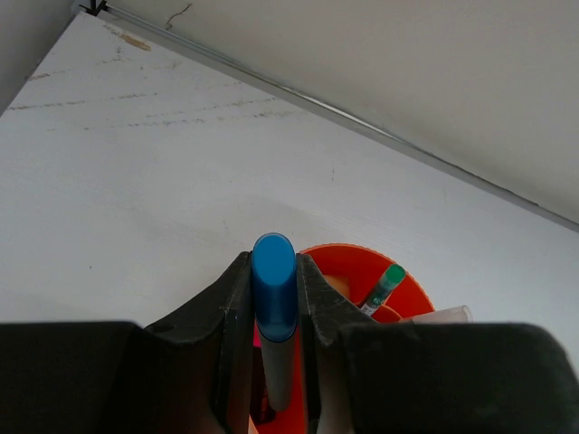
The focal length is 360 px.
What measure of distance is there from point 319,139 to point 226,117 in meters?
0.103

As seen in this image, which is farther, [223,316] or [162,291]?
[162,291]

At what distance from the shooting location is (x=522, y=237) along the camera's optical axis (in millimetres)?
444

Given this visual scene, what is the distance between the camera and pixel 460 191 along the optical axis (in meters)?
0.435

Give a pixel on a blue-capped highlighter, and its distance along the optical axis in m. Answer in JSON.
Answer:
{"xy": [274, 288], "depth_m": 0.117}

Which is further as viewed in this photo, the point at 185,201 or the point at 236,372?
the point at 185,201

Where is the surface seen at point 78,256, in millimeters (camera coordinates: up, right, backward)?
(-27, -167, -274)

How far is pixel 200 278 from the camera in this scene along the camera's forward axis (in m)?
0.299

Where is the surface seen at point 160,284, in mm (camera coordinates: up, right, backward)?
(-51, -107, -287)

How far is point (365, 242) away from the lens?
1.197 ft

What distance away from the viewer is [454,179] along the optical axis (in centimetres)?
43.7

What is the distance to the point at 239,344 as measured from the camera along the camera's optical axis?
78 millimetres

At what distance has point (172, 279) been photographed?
29.1 centimetres

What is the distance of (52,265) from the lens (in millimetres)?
267

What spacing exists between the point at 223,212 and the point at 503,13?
0.288 m

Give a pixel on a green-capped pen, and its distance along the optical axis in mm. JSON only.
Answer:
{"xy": [384, 284], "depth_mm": 184}

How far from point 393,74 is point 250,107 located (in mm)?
153

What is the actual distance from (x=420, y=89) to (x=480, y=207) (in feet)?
0.557

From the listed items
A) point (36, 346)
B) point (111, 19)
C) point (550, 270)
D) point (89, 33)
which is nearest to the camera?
point (36, 346)
